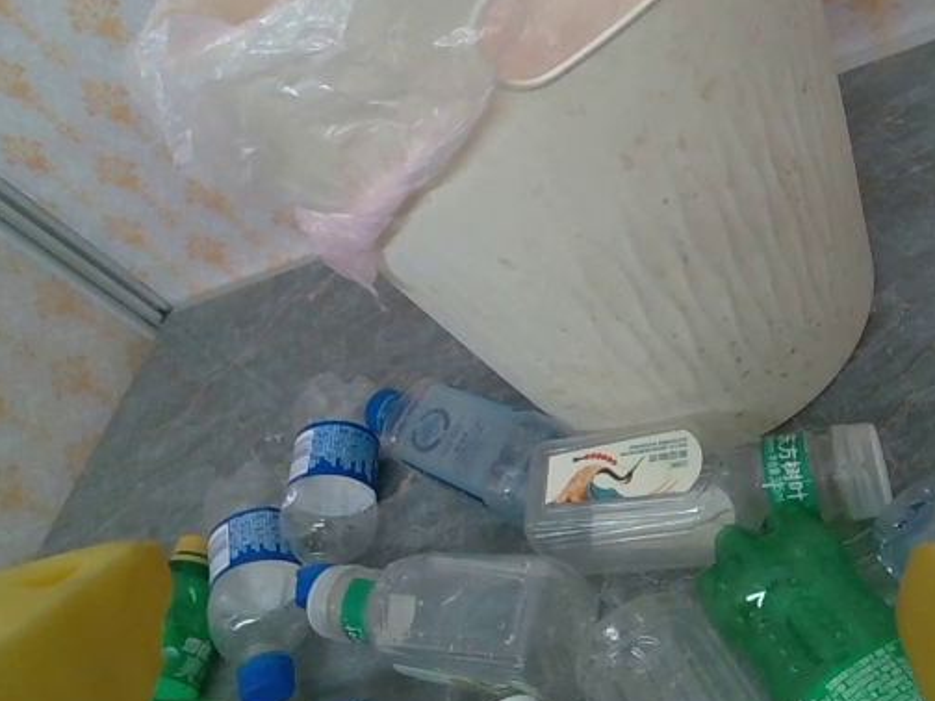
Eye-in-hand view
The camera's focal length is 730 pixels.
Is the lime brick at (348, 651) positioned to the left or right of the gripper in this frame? I can't tell, because I don't see any lime brick.
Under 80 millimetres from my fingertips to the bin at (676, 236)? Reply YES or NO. NO
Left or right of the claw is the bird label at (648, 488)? Right
